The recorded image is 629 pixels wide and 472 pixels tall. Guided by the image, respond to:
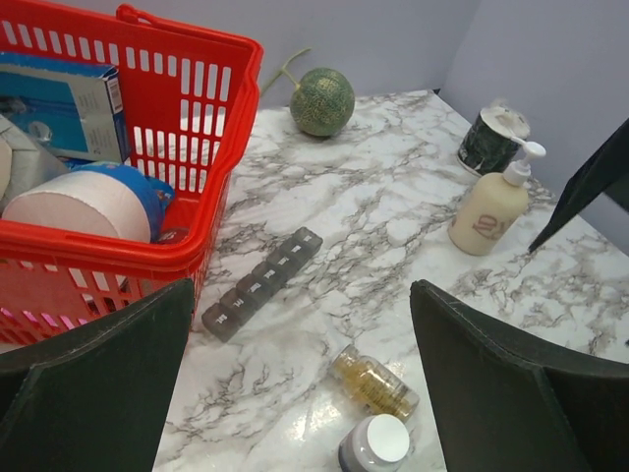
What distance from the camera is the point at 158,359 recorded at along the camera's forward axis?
119 mm

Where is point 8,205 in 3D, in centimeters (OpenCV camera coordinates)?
(-26.1, -3.0, 32.2)

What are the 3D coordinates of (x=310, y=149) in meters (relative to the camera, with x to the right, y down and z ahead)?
(-0.013, -0.169, 0.720)

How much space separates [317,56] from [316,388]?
0.63 m

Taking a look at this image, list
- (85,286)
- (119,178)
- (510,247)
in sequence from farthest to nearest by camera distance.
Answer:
(510,247)
(119,178)
(85,286)

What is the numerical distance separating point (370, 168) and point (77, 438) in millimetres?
678

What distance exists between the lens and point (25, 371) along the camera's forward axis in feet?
0.22

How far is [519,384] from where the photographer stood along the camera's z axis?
69mm

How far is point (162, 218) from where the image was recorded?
0.44 metres

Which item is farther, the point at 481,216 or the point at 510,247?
the point at 510,247

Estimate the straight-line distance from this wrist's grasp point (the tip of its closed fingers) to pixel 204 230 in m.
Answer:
0.12

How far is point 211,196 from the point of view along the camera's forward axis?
0.26 m

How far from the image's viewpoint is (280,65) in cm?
73.7

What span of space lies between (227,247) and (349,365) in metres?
0.24

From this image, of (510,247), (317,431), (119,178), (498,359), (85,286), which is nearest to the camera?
(498,359)

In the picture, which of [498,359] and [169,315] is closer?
[498,359]

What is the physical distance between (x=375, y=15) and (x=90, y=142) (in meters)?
0.58

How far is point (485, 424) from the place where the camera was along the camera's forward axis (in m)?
0.08

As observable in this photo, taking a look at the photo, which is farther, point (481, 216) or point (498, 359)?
point (481, 216)

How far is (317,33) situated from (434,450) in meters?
0.71

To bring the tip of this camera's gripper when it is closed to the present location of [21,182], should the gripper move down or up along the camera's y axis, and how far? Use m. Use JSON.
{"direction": "up", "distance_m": 0.073}

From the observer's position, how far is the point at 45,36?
419 mm

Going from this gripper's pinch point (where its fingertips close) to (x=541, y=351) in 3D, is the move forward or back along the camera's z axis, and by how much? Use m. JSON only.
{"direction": "back", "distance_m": 0.070}

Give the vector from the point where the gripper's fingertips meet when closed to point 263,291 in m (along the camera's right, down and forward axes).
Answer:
(-0.060, 0.044, 0.328)

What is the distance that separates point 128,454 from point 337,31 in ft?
2.61

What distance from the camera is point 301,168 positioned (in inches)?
26.74

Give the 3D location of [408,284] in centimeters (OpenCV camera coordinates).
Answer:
(13.2, 6.4, 55.7)
